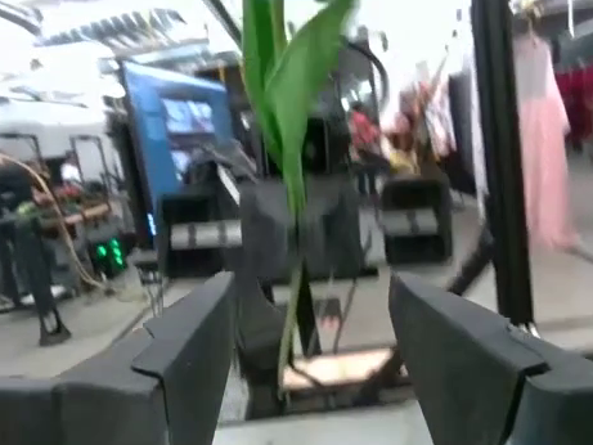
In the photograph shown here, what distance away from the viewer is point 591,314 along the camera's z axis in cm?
248.8

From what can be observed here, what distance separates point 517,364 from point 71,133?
228.94 inches

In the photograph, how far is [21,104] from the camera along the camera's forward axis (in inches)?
191.23

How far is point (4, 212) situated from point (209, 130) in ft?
11.565

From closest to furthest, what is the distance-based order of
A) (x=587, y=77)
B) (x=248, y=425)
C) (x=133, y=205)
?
(x=248, y=425) < (x=133, y=205) < (x=587, y=77)

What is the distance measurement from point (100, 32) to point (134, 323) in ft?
11.114

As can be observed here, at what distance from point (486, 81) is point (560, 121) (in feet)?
12.248

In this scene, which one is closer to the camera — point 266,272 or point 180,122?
point 266,272

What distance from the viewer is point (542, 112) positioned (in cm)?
359.7

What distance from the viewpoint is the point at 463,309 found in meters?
0.081

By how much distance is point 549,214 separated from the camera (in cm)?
374.9

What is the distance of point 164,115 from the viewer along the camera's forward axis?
1.233 metres

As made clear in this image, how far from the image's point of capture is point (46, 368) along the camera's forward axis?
2.834 meters

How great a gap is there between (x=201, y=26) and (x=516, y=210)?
497.2cm

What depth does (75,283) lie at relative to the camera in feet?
14.032

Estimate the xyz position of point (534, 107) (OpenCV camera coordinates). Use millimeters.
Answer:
(2027, -983, 3621)

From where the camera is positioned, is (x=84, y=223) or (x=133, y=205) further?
(x=84, y=223)

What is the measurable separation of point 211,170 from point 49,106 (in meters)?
5.423

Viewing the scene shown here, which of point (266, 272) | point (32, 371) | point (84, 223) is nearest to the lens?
point (266, 272)

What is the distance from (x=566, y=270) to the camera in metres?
3.147

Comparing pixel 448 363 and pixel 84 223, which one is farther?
pixel 84 223

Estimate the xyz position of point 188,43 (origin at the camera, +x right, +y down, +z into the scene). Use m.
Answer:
(-1.268, -2.099, 4.819)

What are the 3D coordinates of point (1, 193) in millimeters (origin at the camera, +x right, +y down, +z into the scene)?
(-2884, -284, 3933)
